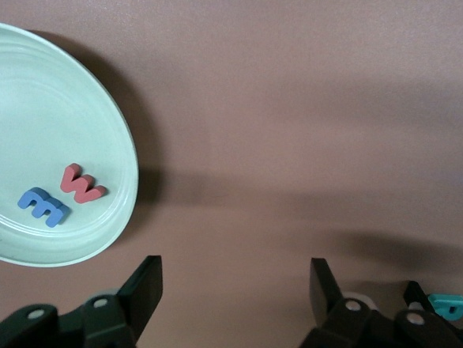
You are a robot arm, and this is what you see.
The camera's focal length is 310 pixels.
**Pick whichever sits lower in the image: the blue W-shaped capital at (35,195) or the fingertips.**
The fingertips

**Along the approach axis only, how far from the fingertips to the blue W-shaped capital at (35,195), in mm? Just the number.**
100

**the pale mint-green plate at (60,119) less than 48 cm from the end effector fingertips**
Yes

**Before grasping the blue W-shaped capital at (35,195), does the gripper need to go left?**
Yes

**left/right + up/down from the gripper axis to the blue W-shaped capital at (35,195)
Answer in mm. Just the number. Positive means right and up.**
[-179, 24]

